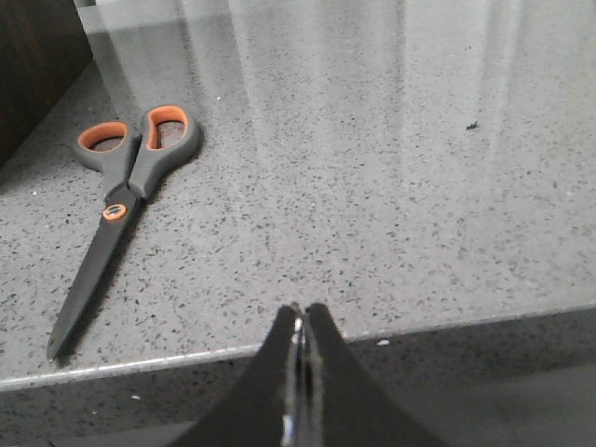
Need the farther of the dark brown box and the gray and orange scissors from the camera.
The dark brown box
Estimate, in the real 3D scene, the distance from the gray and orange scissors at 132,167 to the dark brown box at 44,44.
~180 mm
